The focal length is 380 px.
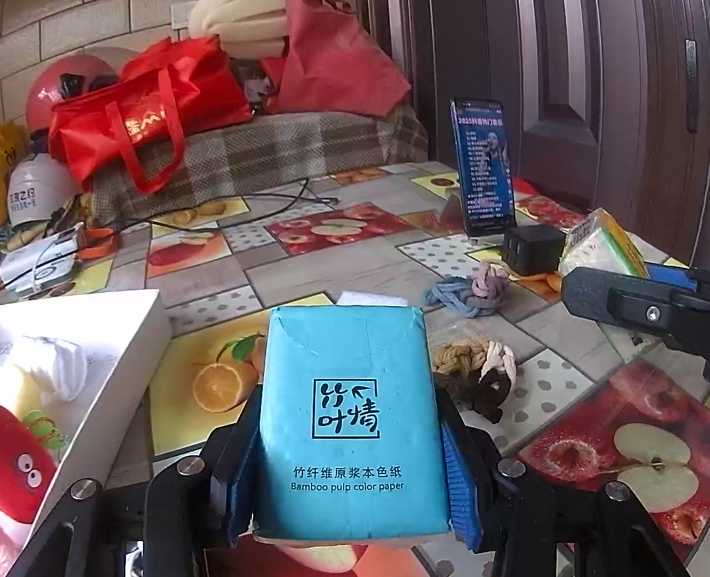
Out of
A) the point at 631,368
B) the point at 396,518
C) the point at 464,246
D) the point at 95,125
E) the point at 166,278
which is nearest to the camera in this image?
the point at 396,518

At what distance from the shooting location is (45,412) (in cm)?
17.7

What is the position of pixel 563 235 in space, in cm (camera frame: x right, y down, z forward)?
(20.9, -5.5, 33.4)

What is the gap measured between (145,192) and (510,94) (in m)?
0.842

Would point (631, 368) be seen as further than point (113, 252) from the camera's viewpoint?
No

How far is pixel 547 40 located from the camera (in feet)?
2.020

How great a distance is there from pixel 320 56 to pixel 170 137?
0.337 meters

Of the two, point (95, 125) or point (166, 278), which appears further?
point (95, 125)

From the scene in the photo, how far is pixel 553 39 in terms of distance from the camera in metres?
0.600

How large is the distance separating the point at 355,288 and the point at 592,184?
63.4 cm

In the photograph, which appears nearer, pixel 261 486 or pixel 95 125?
pixel 261 486

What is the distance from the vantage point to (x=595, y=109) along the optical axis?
0.582 meters

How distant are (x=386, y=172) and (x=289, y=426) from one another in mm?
620

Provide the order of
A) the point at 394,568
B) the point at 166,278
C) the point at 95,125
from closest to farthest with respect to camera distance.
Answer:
the point at 394,568
the point at 166,278
the point at 95,125

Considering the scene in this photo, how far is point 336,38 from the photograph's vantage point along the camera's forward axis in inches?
26.16

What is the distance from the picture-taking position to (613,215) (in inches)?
23.90

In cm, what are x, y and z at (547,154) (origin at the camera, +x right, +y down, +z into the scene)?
(43.8, -30.9, 73.8)

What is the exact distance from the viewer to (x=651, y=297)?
0.316 ft

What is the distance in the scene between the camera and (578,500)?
6.5 centimetres

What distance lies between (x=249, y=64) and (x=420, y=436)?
36.43 inches

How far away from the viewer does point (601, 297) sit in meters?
0.113

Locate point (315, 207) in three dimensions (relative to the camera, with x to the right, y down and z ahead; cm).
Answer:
(-5.8, -12.0, 54.1)

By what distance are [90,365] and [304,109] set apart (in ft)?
2.170
